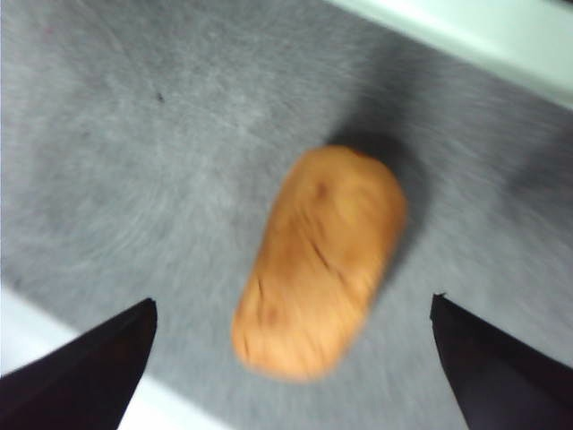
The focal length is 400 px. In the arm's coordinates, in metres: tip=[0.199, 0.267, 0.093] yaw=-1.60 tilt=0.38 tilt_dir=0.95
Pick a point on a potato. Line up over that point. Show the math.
Potato: at (337, 221)
Going straight down, the gripper lands at: (310, 294)
Offset right in the image ≈ 0.007 m
Offset up in the image ≈ 0.025 m
Image right, in the arm's axes = (cos(yaw), sin(yaw)) = (cos(-1.60), sin(-1.60)) = (-0.029, -1.000)
Image up, in the arm's axes = (-sin(yaw), cos(yaw)) = (1.000, -0.029)
Move = offset right * image right + offset up * image up = 0.007 * (-0.029, -1.000) + 0.025 * (1.000, -0.029) = (0.025, -0.008) m
New position = tip + move = (0.199, 0.267) + (0.025, -0.008) = (0.224, 0.259) m
Distance to move = sqrt(0.025^2 + (-0.008)^2) = 0.026 m
Lined up to begin with (within 0.02 m)? 0.026 >= 0.02, so no
